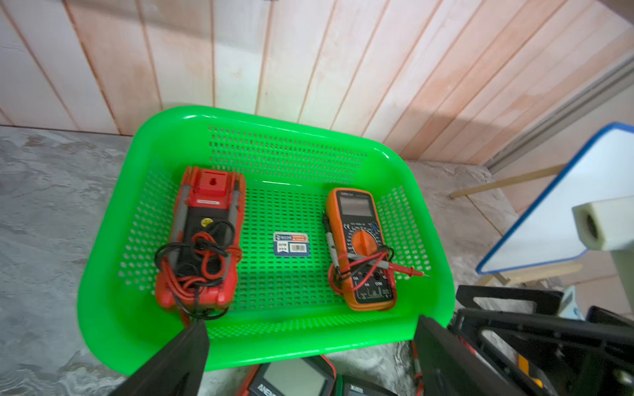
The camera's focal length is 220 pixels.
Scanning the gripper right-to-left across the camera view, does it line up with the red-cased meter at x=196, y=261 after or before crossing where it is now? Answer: After
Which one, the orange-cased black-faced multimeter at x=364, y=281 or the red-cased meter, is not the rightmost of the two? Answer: The red-cased meter
